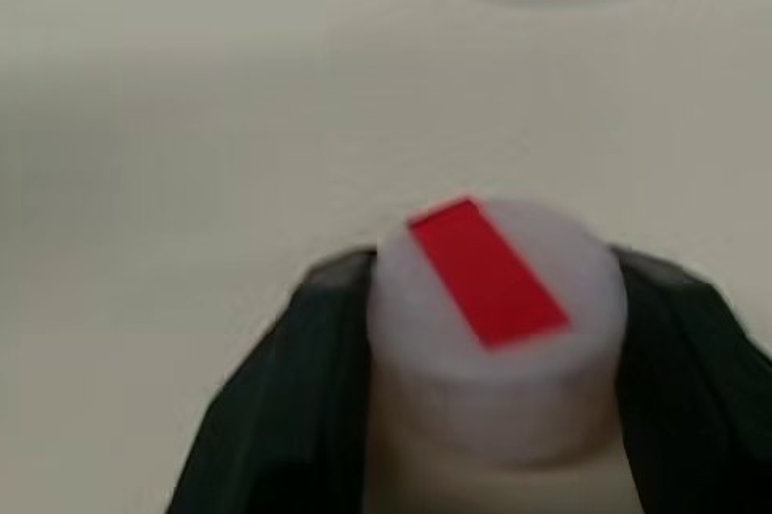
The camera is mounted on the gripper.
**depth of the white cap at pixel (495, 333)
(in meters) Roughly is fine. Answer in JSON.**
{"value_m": 0.08}

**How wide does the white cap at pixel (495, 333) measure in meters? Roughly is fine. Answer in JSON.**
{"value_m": 0.03}

